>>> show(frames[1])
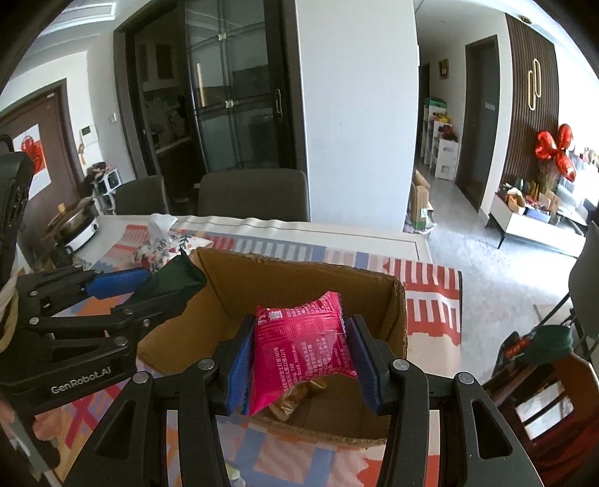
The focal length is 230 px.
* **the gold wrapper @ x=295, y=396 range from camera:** 240 mm.
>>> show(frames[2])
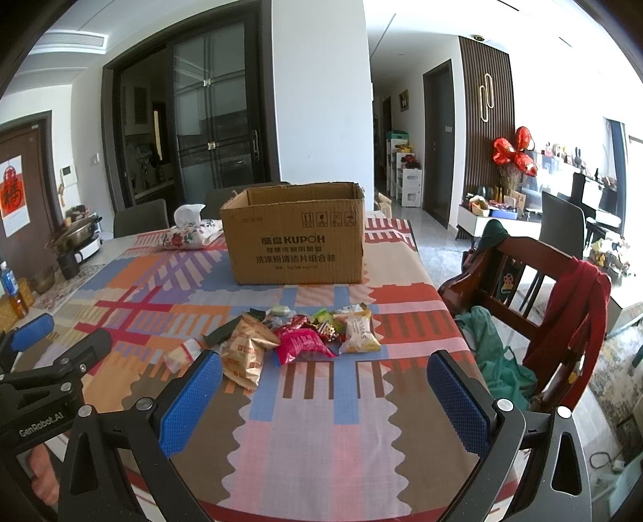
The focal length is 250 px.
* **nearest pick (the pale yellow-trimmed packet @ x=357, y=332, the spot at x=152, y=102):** The pale yellow-trimmed packet @ x=357, y=332.
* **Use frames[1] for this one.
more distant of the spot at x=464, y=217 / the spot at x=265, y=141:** The spot at x=464, y=217.
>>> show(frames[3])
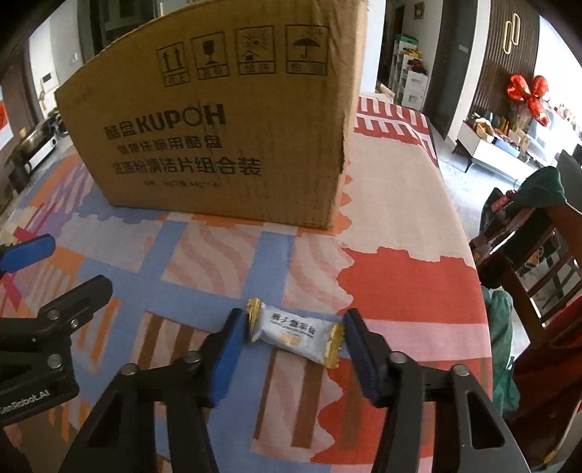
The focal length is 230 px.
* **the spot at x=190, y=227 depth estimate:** 166 mm.
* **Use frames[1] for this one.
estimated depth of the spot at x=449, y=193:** 2368 mm.
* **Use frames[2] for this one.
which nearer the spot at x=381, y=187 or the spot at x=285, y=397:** The spot at x=285, y=397.
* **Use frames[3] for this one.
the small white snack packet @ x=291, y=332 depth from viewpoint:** 109 mm.
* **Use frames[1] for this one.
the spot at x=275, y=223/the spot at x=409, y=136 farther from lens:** The spot at x=409, y=136.
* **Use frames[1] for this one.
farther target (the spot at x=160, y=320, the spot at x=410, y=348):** The spot at x=410, y=348.
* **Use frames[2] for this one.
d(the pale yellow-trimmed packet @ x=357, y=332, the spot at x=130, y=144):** 3257 mm.
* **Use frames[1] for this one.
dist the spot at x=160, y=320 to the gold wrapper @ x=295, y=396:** 195 mm.
